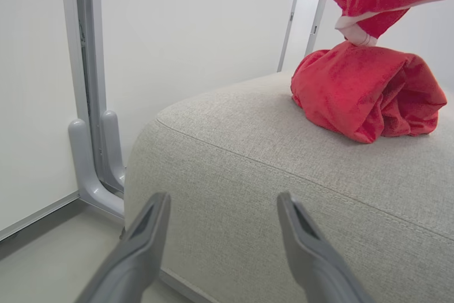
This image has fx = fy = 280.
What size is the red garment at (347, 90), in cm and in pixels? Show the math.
Physical size: about 18.3 cm
Opposite edges: (291, 80), (440, 107)
Size in the image = sqrt((440 - 291)^2 + (107 - 80)^2) = 151 px
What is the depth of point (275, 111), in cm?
38.3
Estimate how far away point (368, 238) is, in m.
0.261
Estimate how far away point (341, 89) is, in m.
0.312
